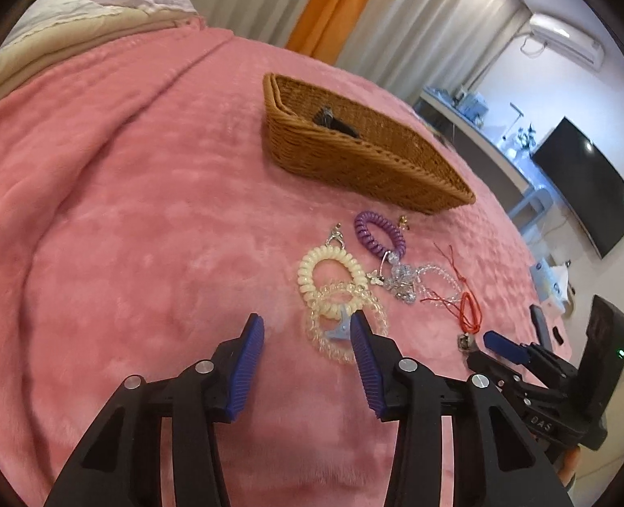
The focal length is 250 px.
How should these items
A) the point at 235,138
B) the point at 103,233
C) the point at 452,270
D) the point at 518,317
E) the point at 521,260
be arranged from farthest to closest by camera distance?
the point at 521,260
the point at 518,317
the point at 452,270
the point at 235,138
the point at 103,233

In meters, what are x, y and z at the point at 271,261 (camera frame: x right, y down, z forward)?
(-0.026, 0.005, 0.158)

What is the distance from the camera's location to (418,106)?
1.914 meters

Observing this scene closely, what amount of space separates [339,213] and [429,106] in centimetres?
241.8

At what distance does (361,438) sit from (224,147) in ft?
0.836

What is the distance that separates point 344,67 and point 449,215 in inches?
76.09

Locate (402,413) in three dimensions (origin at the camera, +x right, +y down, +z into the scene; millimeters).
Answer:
(28, 50, 63)

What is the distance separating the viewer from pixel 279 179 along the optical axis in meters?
0.217

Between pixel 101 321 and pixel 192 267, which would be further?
pixel 192 267

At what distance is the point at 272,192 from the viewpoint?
0.200 metres

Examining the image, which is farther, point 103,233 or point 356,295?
point 356,295

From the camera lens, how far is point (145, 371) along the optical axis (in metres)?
0.085

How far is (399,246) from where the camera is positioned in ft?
0.728

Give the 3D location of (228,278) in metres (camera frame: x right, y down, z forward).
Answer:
(-0.048, 0.014, 0.137)

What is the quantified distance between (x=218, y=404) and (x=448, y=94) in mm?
2663

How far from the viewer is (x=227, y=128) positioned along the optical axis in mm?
237

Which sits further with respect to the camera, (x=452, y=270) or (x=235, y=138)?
(x=452, y=270)

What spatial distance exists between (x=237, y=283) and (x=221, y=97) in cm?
29.4

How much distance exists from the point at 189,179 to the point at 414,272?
20.7 centimetres

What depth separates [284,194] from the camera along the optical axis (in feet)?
0.674

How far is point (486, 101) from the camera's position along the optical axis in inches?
63.67

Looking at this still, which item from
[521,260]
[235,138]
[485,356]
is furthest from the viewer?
[521,260]

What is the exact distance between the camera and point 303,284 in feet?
0.517
